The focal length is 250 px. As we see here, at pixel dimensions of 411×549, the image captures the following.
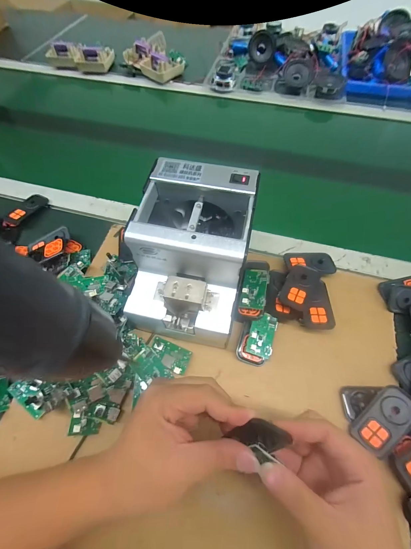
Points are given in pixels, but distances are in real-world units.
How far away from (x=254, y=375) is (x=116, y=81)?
0.83m

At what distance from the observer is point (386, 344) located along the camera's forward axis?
1.082 feet

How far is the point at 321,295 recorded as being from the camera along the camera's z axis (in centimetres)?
34.4

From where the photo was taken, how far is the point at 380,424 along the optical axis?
0.902ft

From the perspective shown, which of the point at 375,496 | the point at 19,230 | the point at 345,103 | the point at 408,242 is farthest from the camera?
the point at 408,242

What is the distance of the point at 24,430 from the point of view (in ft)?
0.97

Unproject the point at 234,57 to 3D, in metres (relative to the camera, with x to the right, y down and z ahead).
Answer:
(0.084, -0.614, 0.710)

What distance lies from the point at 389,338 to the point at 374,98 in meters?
0.60

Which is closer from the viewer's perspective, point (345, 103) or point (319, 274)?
point (319, 274)

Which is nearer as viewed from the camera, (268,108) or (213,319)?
(213,319)

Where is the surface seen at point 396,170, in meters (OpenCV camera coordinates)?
(0.521, -0.282, 0.683)

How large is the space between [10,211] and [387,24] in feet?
3.37

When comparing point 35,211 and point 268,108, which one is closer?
point 35,211

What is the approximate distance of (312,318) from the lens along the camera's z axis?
0.33 metres

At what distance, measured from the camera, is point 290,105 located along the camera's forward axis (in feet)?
2.06

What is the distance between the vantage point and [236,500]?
261mm

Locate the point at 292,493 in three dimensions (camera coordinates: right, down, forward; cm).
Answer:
(6.2, 15.6, 17.8)

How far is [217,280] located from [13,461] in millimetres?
308

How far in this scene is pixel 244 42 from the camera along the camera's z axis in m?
0.68

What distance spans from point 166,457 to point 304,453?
129 millimetres

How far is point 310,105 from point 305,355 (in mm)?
622

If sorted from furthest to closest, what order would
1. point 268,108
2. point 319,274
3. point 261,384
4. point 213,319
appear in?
point 268,108 → point 319,274 → point 261,384 → point 213,319

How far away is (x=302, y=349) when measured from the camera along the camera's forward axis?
1.105 feet
